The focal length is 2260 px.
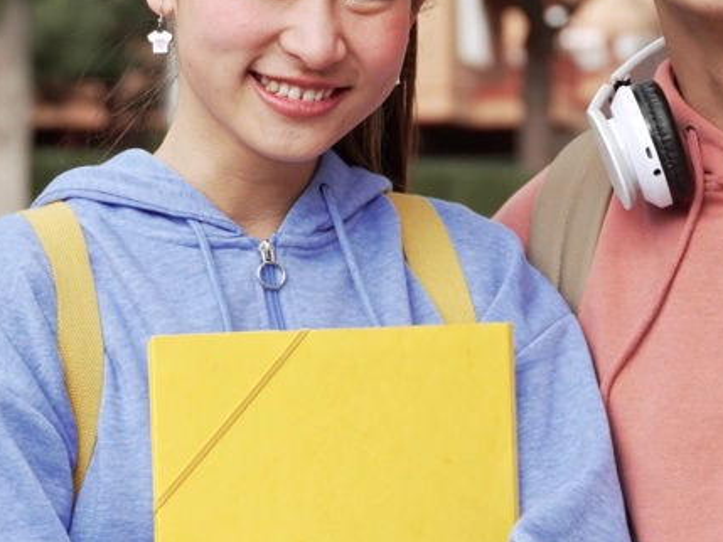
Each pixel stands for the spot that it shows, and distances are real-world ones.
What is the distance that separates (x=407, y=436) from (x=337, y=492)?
8 cm

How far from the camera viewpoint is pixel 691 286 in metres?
2.18

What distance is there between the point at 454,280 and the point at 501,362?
0.15 meters

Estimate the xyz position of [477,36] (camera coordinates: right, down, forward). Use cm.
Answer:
(185, -373, 3578)

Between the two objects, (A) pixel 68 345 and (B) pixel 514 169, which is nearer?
(A) pixel 68 345

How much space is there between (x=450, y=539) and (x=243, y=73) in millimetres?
462

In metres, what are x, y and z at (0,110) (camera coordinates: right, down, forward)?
(-3.87, -1.73, 24.48)

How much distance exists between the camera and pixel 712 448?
2.12 m

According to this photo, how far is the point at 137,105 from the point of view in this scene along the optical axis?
8.44 ft

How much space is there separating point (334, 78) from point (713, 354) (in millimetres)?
445

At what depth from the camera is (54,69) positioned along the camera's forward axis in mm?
34510

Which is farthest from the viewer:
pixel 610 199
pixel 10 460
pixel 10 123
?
pixel 10 123

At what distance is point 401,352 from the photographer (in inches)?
79.2

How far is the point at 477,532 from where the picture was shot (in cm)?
202

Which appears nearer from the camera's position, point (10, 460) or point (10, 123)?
point (10, 460)

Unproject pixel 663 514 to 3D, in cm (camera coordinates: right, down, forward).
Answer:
(28, 23, 213)

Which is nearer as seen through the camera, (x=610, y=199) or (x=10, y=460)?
(x=10, y=460)

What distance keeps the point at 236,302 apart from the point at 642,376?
0.41 meters

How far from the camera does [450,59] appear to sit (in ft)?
113

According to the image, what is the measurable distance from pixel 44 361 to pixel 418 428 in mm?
335

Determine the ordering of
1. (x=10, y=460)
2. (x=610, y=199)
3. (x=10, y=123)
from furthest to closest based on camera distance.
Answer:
(x=10, y=123), (x=610, y=199), (x=10, y=460)

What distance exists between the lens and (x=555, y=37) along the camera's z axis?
1180 inches

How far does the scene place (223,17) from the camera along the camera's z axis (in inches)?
80.7
